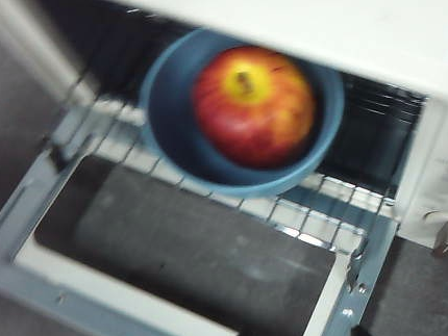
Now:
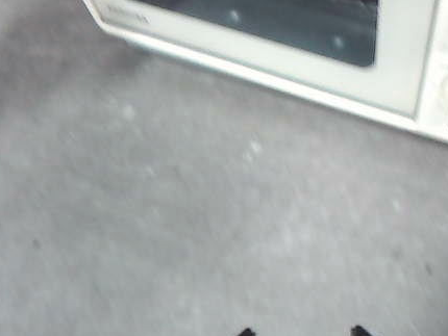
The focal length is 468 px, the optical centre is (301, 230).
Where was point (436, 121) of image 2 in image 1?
[418, 235]
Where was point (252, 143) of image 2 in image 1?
[236, 238]
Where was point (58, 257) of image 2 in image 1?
out of view
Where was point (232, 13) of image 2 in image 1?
hidden
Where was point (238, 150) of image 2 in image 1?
[221, 246]
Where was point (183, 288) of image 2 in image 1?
out of view
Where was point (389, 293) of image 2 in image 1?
out of view
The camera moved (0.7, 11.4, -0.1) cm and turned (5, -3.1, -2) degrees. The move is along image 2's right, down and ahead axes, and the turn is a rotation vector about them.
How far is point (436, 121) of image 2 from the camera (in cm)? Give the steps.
In image 1: (418, 235)
Lens distortion: small
Corrected for the turn = (418, 235) rotated by (-5, 3.1, 2) degrees = (445, 281)
Disparity in y = 281 - 121 = 160 px
Pixels from centre = 281 - 230 = 51 px
Depth = (focal length * move down - pixels from centre * move ahead) / disparity = (468 * 11.4 - 51 * (-0.1)) / 160 = (5335.2 - (-5.1)) / 160 = 5340.3 / 160 = 33.4 cm
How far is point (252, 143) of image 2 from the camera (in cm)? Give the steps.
In image 1: (236, 238)
Lens distortion: small
Corrected for the turn = (236, 238) rotated by (-5, 3.1, 2) degrees = (260, 277)
Disparity in y = 277 - 143 = 134 px
Pixels from centre = 277 - 230 = 47 px
Depth = (focal length * move down - pixels from centre * move ahead) / disparity = (468 * 11.4 - 47 * (-0.1)) / 134 = (5335.2 - (-4.7)) / 134 = 5339.9 / 134 = 39.8 cm
